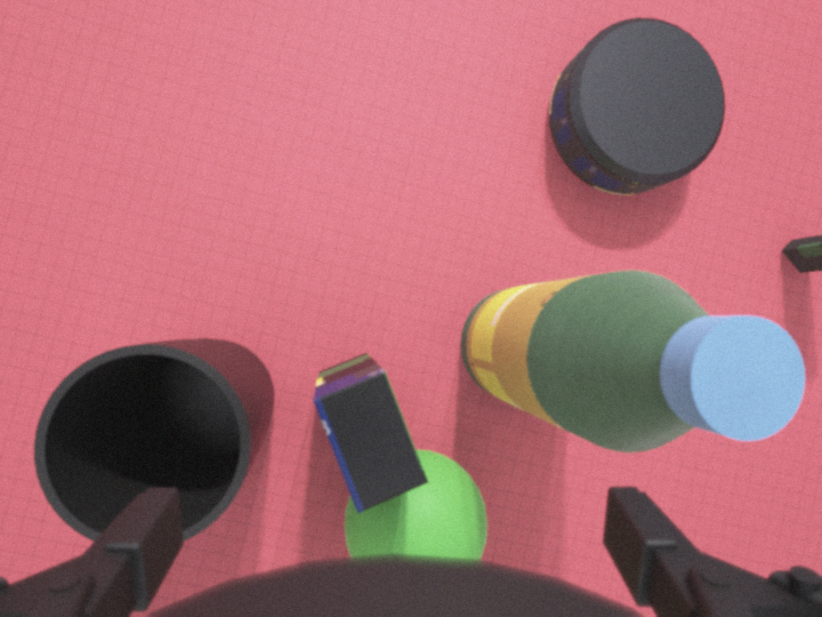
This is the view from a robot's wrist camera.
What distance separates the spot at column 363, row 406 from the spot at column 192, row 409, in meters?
about 0.13 m
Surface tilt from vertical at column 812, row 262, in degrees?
about 0°
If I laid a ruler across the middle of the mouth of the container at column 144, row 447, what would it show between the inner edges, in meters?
about 0.06 m
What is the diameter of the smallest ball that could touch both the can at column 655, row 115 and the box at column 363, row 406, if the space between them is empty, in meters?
about 0.15 m
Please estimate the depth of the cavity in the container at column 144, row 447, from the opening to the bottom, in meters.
about 0.10 m
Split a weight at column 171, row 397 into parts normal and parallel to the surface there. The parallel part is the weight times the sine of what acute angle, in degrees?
about 0°
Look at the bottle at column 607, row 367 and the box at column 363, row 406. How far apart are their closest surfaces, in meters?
about 0.05 m
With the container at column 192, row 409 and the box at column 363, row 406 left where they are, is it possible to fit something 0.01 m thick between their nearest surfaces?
yes
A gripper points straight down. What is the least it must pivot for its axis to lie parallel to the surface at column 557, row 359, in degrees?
about 26°
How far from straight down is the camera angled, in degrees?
about 8°
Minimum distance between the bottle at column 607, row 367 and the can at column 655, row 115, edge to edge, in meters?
about 0.07 m
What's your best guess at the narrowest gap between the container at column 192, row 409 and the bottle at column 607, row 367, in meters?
about 0.10 m
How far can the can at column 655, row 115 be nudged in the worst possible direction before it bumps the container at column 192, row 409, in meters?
about 0.19 m
